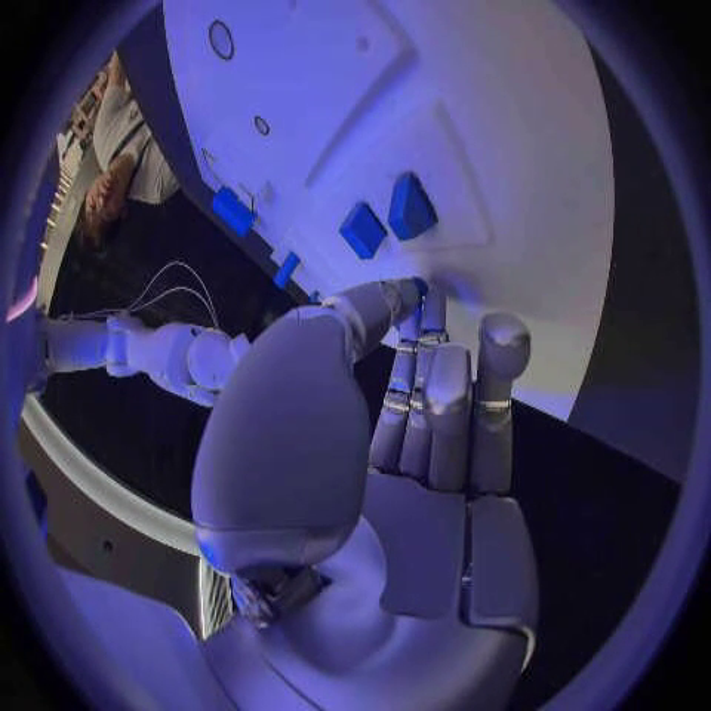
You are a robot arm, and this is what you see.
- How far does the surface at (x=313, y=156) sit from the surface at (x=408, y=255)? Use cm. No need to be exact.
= 7
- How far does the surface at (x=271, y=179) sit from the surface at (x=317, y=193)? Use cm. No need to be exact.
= 5
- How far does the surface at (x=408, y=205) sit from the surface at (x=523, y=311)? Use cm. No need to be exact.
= 8
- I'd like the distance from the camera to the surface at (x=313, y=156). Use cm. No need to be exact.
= 9
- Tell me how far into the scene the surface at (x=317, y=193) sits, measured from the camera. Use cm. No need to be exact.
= 12
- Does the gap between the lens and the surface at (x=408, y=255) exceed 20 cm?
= no
